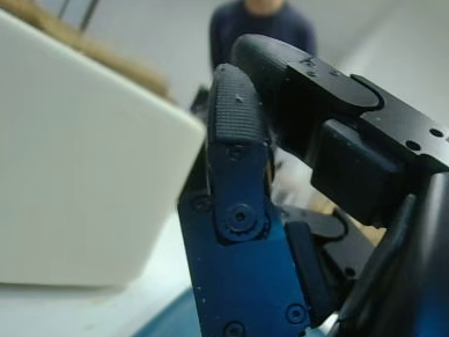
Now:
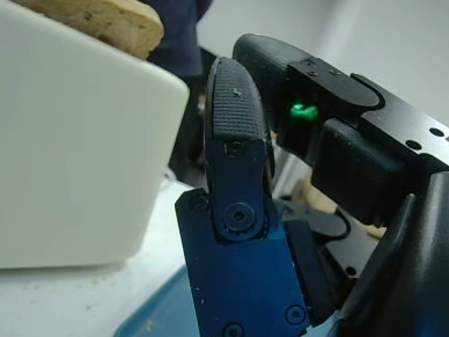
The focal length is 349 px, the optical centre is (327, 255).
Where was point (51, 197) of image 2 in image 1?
[67, 217]
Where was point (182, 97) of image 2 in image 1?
[196, 137]
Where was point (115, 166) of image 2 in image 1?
[130, 192]
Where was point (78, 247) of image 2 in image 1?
[85, 267]
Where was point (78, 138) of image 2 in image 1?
[100, 163]
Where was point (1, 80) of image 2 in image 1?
[38, 105]
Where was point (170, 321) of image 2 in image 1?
out of view
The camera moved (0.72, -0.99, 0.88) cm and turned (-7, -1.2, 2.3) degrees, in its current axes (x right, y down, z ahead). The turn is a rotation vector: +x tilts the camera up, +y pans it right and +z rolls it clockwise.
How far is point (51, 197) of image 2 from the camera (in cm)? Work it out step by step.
Match in image 1: (67, 217)
Lens distortion: small
With the camera's turn undone = (67, 217) rotated by (7, 1.2, -2.3) degrees = (71, 184)
Shift in x = 71 - 51 = 20 px
Pixels from centre = 71 - 327 = -256 px
Depth = (focal length * move right - pixels from centre * move ahead) / shift = (349 * 0.72 - (-256) * 0.88) / 20 = (251.28 - (-225.28)) / 20 = 476.56 / 20 = 23.8 cm
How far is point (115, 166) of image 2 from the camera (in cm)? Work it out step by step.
Match in image 1: (130, 192)
Lens distortion: small
With the camera's turn undone = (130, 192) rotated by (7, 1.2, -2.3) degrees = (131, 156)
Shift in x = 131 - 115 = 16 px
Pixels from centre = 131 - 327 = -196 px
Depth = (focal length * move right - pixels from centre * move ahead) / shift = (349 * 0.72 - (-196) * 0.88) / 16 = (251.28 - (-172.48)) / 16 = 423.76 / 16 = 26.5 cm
